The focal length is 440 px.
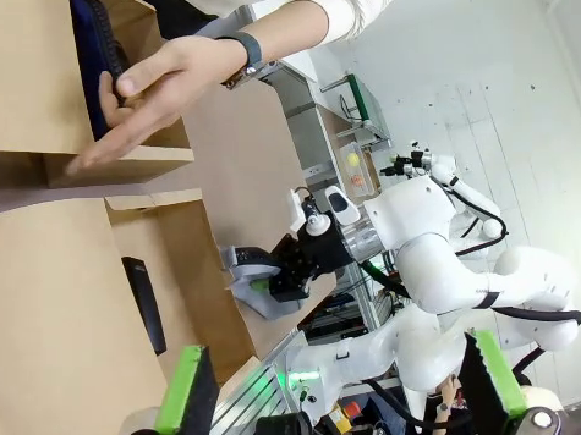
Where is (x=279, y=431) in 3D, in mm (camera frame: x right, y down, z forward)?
(-28, 454, 865)

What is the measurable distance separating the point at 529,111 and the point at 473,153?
0.567 meters

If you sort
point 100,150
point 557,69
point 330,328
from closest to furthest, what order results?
point 100,150
point 330,328
point 557,69

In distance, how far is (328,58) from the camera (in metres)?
2.498

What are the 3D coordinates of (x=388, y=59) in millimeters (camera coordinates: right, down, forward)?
(766, -1271, 3327)

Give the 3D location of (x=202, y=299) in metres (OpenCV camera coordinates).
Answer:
(-0.120, 0.111, 0.587)

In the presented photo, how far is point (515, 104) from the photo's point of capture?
3052 mm

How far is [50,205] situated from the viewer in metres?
0.329

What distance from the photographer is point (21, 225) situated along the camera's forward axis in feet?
0.976

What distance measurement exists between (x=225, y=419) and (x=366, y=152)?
6.413 ft

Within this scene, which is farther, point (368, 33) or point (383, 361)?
point (368, 33)

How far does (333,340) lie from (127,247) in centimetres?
193.6

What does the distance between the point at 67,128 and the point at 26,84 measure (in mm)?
58

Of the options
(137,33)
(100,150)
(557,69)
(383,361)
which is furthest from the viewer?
(557,69)

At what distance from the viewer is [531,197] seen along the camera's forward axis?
10.089ft

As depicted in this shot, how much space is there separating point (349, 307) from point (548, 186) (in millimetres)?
1876

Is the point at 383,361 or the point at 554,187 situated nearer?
the point at 383,361

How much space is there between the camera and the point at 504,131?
10.181 feet

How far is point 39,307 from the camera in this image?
11.48 inches

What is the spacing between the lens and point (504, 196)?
10.303 ft

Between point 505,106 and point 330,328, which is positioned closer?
point 330,328

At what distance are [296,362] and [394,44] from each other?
2.944 m

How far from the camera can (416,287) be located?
66.0 cm
